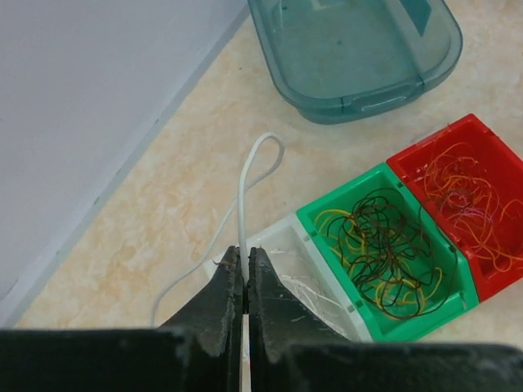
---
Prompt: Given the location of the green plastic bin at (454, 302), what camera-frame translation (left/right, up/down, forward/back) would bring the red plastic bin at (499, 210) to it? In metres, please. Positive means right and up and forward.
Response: [-0.072, -0.095, -0.039]

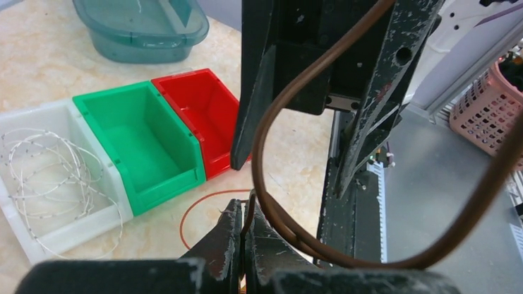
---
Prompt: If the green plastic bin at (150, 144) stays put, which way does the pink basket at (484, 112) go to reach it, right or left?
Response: left

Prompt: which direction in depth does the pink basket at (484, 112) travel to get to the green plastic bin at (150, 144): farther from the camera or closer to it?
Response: closer

